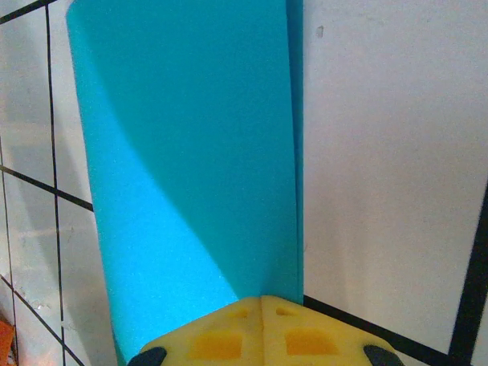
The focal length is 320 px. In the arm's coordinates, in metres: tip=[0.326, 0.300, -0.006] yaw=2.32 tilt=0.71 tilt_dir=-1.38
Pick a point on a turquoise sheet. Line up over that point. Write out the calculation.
Turquoise sheet: pixel (191, 136)
Spot straight below the gripper: (263, 313)
Gap right in the picture ≈ -0.011 m
Gap up in the picture ≈ 0.051 m
Picture right, in the arm's axes = (cos(yaw), sin(yaw)) = (cos(2.32), sin(2.32)) = (-0.681, 0.732)
Picture up, in the arm's axes = (-sin(yaw), cos(yaw)) = (-0.732, -0.681)
Move = gap right × picture right + gap up × picture up = -0.011 × (-0.681, 0.732) + 0.051 × (-0.732, -0.681) = (-0.030, -0.043) m
Target = tip + move = (0.326, 0.300) + (-0.030, -0.043) = (0.296, 0.257) m
Distance to move = √((-0.030)² + (-0.043)²) = 0.052 m
Lined up before moving (within 0.02 m)? 0.052 ≥ 0.02, so no
